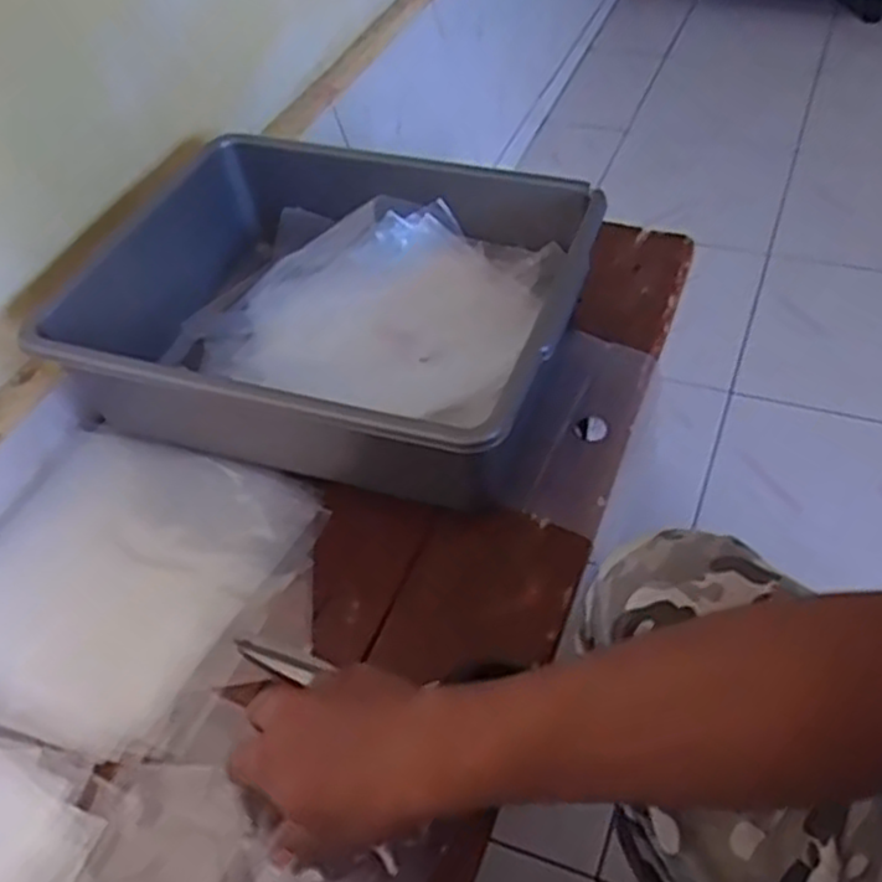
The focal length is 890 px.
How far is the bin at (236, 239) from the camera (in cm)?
74.7
